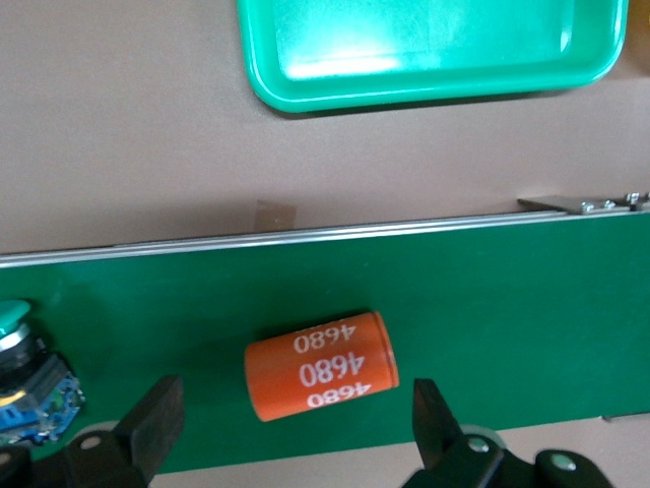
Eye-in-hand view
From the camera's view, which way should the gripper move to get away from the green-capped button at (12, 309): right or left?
right
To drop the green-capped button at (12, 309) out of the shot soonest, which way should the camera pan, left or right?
right
